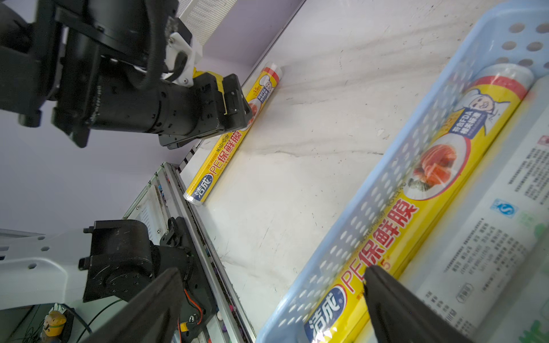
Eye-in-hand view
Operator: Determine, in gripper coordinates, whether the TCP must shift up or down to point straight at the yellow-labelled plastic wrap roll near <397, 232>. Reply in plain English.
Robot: In the gripper's frame, pointing straight at the yellow-labelled plastic wrap roll near <397, 232> requires the gripper to move down.
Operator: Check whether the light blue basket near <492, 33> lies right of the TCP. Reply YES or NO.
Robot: YES
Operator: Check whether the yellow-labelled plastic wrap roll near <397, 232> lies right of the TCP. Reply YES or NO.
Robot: YES
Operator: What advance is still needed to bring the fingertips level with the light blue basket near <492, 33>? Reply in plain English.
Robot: The approach depth from the fingertips to the light blue basket near <492, 33> is about 0.135 metres.
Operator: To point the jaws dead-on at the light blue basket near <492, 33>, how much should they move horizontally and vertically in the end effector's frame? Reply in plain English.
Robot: To center the light blue basket near <492, 33> on the tool axis, the gripper moves 0.190 metres right and 0.110 metres up.
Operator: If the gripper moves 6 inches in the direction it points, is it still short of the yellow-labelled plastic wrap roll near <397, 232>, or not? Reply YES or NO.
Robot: NO
